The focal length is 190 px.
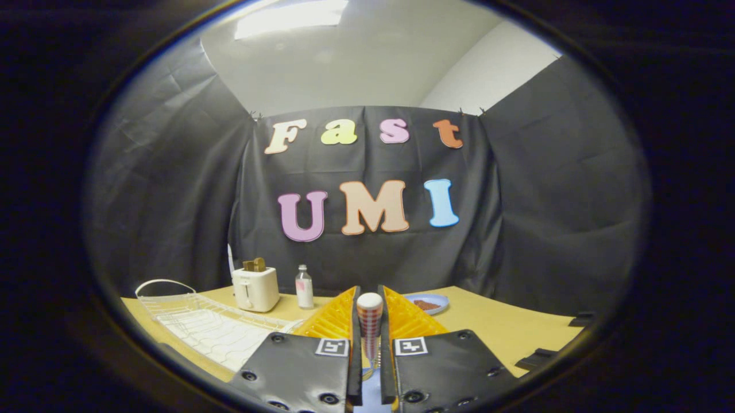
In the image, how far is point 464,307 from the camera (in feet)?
1.74

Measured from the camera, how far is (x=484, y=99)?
1130mm

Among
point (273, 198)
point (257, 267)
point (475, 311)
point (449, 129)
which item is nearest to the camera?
point (475, 311)

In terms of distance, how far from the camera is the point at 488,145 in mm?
1067

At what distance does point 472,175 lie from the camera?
1.04 m

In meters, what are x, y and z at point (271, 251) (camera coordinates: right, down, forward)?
(-0.583, 0.246, 0.945)

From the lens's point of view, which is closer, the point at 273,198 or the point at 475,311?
the point at 475,311

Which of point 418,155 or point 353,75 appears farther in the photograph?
point 353,75

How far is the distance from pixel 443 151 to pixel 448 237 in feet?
2.11

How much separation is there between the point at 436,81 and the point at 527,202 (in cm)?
241.2

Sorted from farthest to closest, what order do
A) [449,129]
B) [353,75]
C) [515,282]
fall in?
[353,75] > [449,129] > [515,282]

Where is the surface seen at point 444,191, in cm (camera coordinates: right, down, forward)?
(41.7, -15.4, 104.6)

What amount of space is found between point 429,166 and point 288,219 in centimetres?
91.8

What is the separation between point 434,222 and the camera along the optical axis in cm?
100.9

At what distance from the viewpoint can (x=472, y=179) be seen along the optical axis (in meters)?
1.03

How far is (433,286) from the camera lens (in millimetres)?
898

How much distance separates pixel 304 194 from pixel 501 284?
1.31 meters

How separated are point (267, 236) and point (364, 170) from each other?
0.72 metres

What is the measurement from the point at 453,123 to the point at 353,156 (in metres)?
0.84

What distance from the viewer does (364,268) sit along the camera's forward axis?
97.1 cm

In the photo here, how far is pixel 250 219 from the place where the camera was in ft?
3.14

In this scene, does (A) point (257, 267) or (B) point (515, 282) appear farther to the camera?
(B) point (515, 282)

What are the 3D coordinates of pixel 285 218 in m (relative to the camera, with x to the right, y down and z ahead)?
(-0.504, 0.031, 1.002)
